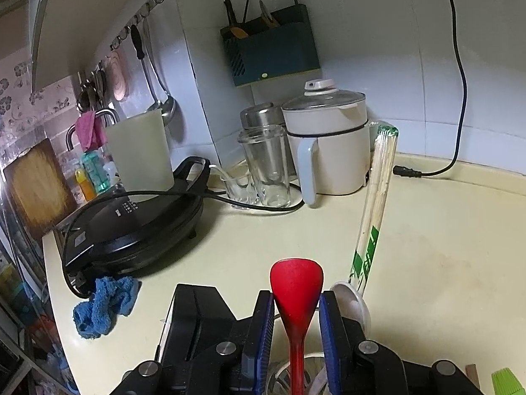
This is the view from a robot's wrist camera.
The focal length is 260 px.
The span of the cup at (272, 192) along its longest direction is one hundred sixty-seven millimetres.
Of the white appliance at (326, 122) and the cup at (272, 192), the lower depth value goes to the white appliance.
